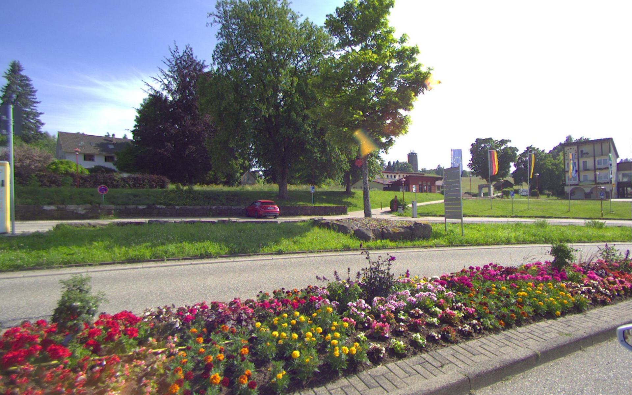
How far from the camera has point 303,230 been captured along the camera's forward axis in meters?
11.3

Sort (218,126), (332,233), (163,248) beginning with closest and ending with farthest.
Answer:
(163,248) → (332,233) → (218,126)

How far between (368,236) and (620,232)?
13.0 metres

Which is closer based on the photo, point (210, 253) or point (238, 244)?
point (210, 253)

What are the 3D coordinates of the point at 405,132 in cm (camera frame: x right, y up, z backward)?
(416, 313, -1559)

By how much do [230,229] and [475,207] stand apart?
36812 mm

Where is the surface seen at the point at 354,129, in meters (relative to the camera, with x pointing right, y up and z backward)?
(1.57, 2.96, -14.21)

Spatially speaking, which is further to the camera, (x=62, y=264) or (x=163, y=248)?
(x=163, y=248)

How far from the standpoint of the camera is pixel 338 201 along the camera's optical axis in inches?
1577

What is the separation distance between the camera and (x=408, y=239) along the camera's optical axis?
38.2 feet

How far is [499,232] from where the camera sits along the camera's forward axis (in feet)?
44.2

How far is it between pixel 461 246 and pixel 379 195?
38.0m

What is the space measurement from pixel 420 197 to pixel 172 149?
41.3m

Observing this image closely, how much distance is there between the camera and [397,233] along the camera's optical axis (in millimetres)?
11480

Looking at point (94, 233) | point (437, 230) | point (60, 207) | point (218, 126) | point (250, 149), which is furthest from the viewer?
point (250, 149)

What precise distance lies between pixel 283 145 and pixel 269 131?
6.67ft

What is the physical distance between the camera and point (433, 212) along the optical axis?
36266 mm

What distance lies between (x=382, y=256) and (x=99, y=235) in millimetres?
7647

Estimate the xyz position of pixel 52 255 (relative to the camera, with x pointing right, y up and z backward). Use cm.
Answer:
(-576, -116, -702)

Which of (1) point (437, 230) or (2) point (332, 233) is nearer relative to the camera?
(2) point (332, 233)

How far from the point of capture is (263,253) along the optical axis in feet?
29.1

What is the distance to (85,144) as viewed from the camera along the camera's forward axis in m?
71.9

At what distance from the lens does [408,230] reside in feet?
38.3
